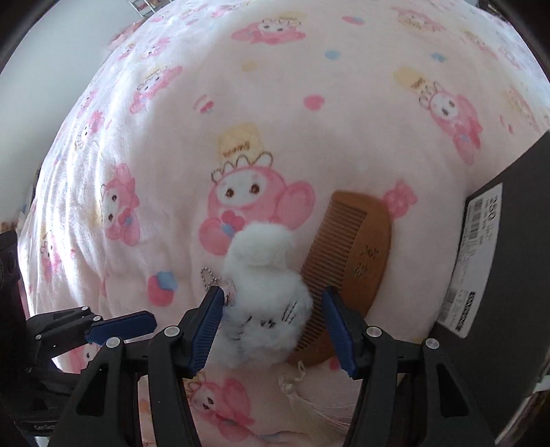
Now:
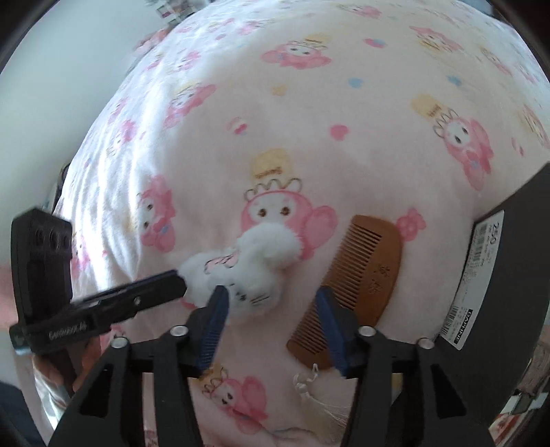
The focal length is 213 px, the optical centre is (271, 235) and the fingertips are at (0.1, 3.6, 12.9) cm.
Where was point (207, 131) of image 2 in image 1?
[173, 112]
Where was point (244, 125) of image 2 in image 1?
[210, 103]
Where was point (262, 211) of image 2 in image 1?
[229, 192]
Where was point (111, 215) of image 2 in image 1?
[77, 211]
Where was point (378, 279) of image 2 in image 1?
[366, 263]
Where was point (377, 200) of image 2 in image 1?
[361, 173]
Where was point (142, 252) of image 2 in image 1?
[109, 247]
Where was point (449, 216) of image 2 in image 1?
[441, 190]
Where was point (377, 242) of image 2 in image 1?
[363, 221]
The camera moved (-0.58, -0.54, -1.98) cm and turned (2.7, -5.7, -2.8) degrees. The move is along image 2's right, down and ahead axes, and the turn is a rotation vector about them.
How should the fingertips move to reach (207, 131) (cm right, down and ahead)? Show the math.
Same point in image 1: (173, 112)
Lens distortion: too large to triangulate
Depth by eye ≈ 20.7 cm
Right of the camera ≈ -7.1 cm
Down from the camera ≈ -11.5 cm
Offset = (right, down, depth) - fingertips = (-7.1, -11.5, 20.7) - (0.1, 3.6, 12.9) = (-7.2, -15.1, 7.8) cm
Would closing now pinch that exact spot? no
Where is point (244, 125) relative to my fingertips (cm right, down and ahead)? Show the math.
Same point in image 1: (210, 103)
Lens distortion: too large to triangulate
Depth by eye ≈ 19.3 cm
Right of the camera ≈ -2.8 cm
Down from the camera ≈ -11.1 cm
Offset = (right, down, depth) - fingertips = (-2.8, -11.1, 19.3) - (0.1, 3.6, 12.9) = (-2.9, -14.7, 6.4) cm
Would closing now pinch that exact spot? no
